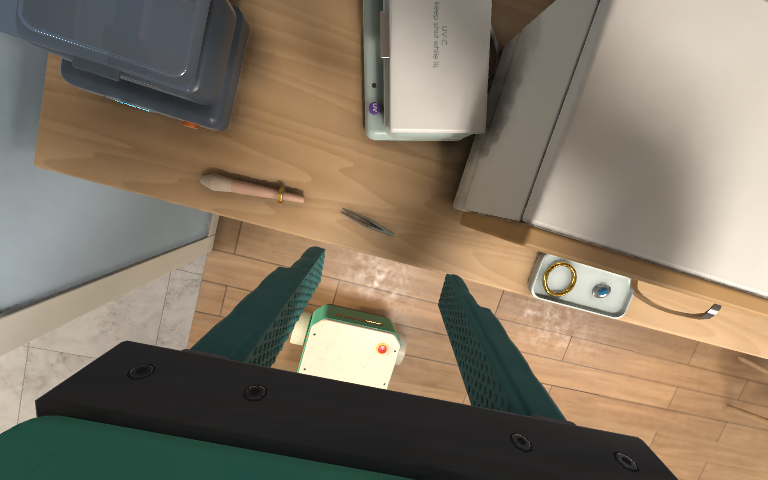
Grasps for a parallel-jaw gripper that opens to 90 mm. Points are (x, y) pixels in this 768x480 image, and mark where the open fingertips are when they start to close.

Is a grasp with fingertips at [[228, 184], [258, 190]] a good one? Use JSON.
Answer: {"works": false, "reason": "too_narrow"}

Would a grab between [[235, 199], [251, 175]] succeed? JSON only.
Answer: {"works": true}

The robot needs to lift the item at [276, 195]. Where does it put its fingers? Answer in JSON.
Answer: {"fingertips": [[253, 202], [257, 176]]}

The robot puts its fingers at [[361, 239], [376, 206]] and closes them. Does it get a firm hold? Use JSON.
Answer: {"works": true}

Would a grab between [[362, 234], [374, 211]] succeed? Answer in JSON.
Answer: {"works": true}

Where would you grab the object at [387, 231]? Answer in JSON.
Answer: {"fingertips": [[361, 233], [373, 211]]}

